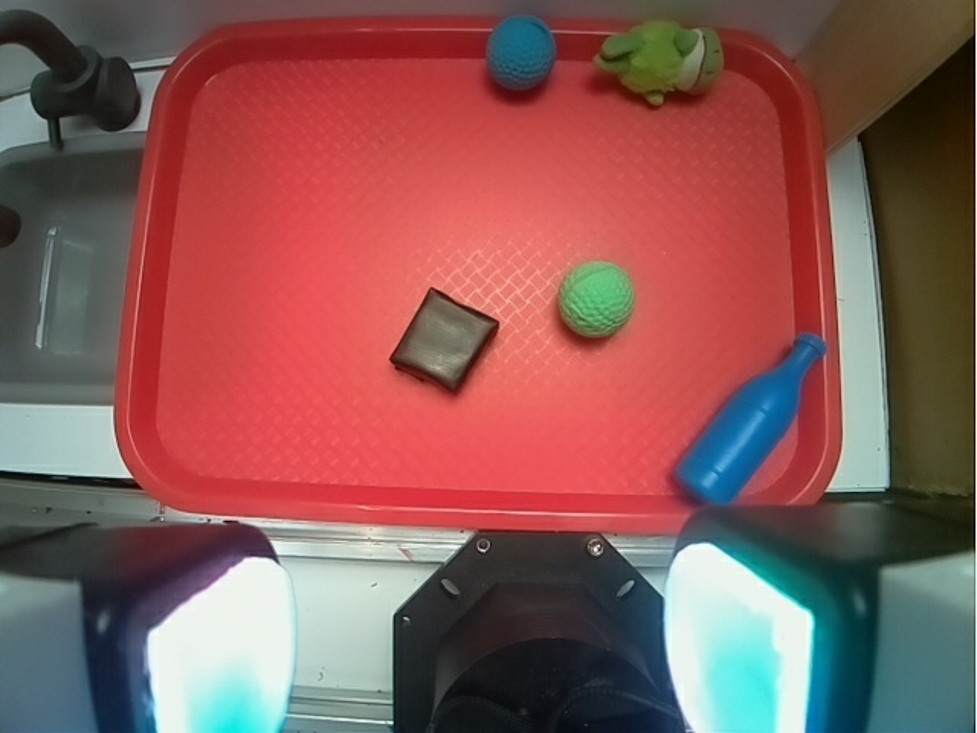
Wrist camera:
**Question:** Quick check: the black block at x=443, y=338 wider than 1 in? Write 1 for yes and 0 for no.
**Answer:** 1

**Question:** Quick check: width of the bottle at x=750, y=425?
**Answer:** ~1.3 in

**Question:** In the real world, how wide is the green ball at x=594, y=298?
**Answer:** ~1.6 in

